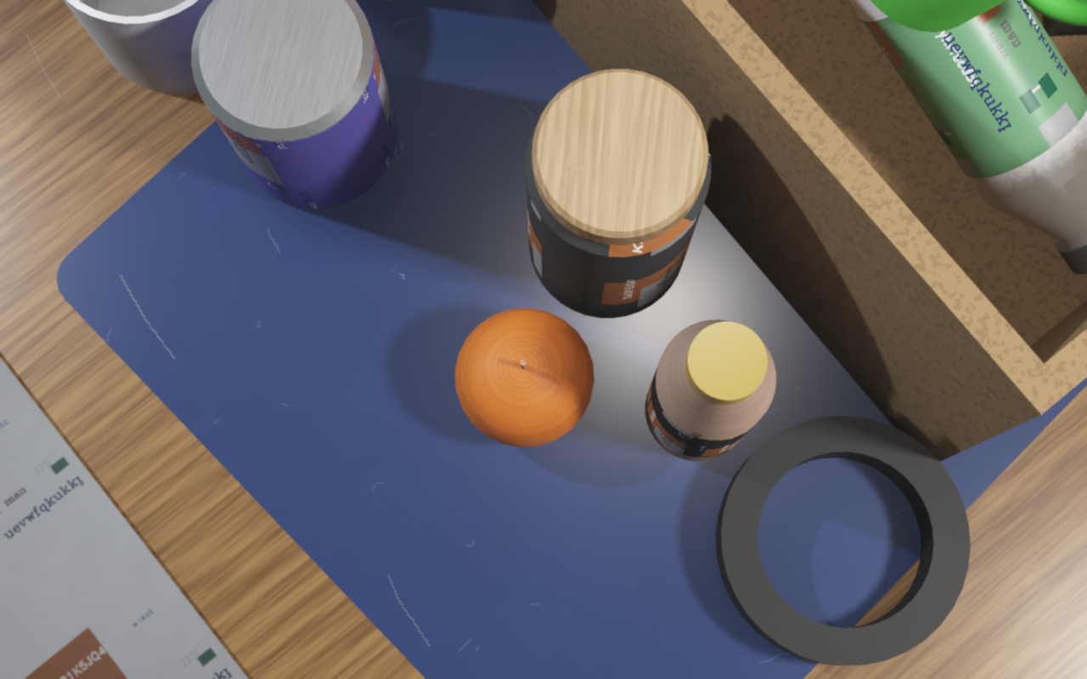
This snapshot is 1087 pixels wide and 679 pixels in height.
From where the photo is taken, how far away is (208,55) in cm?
64.6

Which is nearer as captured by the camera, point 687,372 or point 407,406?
point 687,372

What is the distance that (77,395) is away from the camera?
0.73m

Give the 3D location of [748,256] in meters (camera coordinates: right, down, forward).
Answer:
(0.095, -0.038, 0.742)

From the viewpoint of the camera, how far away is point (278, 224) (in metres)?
0.75

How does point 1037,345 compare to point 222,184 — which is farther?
point 222,184

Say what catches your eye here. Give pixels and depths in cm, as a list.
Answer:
- can [297, 95]: 64.2 cm
- bottle [709, 390]: 60.1 cm

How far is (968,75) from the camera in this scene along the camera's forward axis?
664 mm

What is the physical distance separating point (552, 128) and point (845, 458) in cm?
22.3

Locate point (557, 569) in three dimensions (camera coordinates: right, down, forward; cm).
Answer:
(0.6, 10.3, 71.6)

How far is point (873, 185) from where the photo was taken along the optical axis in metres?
0.57

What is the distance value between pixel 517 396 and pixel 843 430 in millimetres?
146

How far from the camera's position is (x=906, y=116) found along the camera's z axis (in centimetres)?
75.2

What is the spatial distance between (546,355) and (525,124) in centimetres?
13.2

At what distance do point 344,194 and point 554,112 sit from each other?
0.522 ft

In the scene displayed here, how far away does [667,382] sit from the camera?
63.5 centimetres

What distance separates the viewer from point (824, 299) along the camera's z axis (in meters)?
0.69
